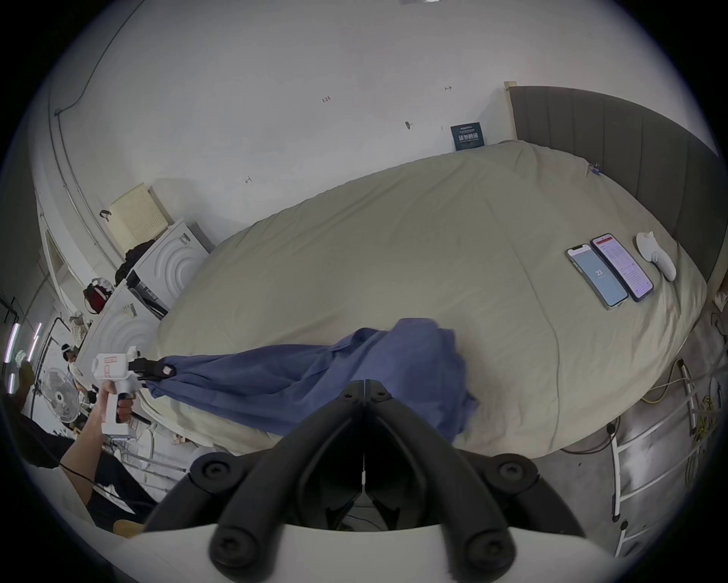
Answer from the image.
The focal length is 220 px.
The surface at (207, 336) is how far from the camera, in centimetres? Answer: Its depth is about 53.5 centimetres.
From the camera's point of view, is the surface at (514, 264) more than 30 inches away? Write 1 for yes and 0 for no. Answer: 0
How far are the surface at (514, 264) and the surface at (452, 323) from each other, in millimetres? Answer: My estimate is 169 millimetres.
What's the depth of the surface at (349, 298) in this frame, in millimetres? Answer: Close to 416 millimetres.
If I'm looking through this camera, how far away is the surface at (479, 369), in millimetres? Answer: Around 243 millimetres.
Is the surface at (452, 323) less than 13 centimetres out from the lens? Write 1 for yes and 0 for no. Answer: 0
